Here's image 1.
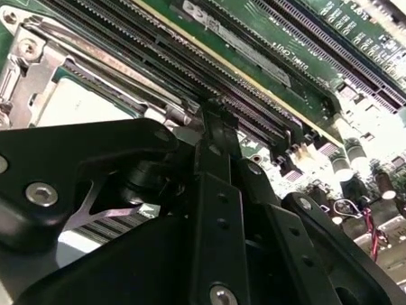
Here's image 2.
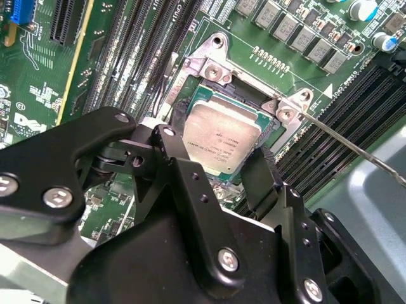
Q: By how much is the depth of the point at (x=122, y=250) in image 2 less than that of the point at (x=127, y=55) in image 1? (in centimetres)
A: 8.2cm
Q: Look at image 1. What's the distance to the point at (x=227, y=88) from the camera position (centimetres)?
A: 15.1cm
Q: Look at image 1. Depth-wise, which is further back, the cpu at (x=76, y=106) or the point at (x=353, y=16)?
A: the cpu at (x=76, y=106)
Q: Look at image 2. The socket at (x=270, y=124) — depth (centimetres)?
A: 14.4cm
